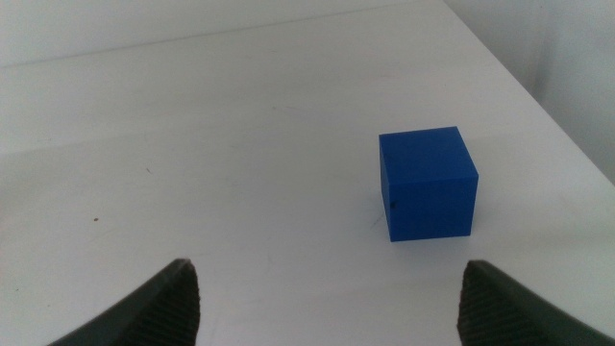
Q1. Looking down the gripper's axis, how far ahead of the tips is the deep-blue cube, in millimeters?
A1. Approximately 140 millimeters.

Q2. How should I move, left or right, to get my gripper in line with the deep-blue cube?
A2. Right.

